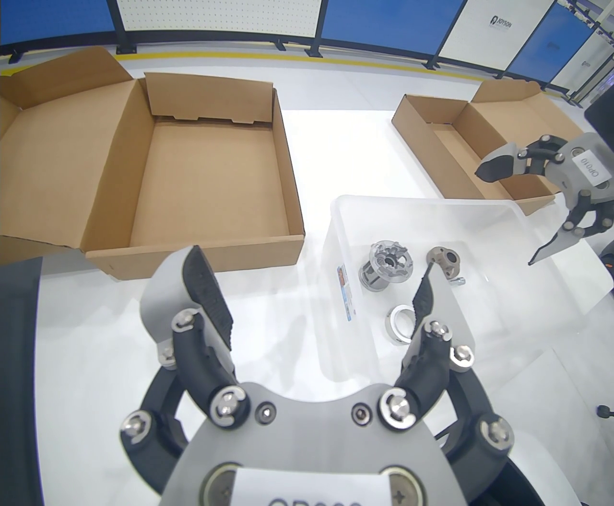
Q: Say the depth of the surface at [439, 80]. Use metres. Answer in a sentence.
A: The surface at [439, 80] is at a depth of 2.035 metres.
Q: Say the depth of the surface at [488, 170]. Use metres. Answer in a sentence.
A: Measured from the camera, the surface at [488, 170] is 0.249 metres away.
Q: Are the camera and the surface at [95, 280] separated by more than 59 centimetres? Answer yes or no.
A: No
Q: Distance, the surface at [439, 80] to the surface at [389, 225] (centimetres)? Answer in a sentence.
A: A string stretched from the surface at [439, 80] to the surface at [389, 225] would measure 260.2 centimetres.
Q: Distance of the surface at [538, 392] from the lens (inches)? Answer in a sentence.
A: Seen from the camera, the surface at [538, 392] lies at a depth of 11.8 inches.
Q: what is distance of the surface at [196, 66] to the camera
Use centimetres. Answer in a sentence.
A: In this image, the depth of the surface at [196, 66] is roughly 140.7 centimetres.
